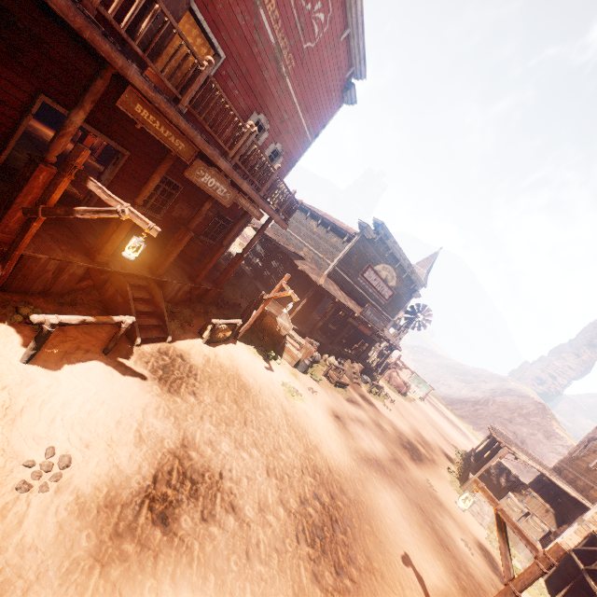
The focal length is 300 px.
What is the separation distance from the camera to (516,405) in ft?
194

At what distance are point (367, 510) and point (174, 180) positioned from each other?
1236 centimetres

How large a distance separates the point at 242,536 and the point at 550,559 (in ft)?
17.4

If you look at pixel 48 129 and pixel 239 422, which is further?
pixel 48 129

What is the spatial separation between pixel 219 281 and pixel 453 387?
74073mm

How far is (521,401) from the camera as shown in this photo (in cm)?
6128

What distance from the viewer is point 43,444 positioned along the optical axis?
13.6 feet

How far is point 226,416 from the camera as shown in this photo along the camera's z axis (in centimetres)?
754

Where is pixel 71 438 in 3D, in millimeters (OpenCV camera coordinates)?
(-3406, 2105, 4477)

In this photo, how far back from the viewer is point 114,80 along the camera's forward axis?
738cm

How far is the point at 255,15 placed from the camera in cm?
888

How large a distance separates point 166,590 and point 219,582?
0.83 metres

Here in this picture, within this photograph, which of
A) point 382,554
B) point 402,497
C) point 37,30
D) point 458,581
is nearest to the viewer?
point 37,30

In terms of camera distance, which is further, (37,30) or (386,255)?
(386,255)

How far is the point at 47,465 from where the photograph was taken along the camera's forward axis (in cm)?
391

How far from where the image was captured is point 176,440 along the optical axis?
5.81 meters

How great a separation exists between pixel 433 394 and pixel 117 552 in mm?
68921

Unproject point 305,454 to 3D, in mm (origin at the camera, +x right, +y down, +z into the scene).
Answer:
(203, 4531, 8656)

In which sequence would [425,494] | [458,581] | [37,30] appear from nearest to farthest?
1. [37,30]
2. [458,581]
3. [425,494]

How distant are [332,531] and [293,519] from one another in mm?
1233

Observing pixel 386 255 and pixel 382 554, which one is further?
pixel 386 255

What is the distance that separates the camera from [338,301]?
16578 mm

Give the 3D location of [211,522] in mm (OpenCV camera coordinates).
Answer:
(-1443, 3711, 4938)
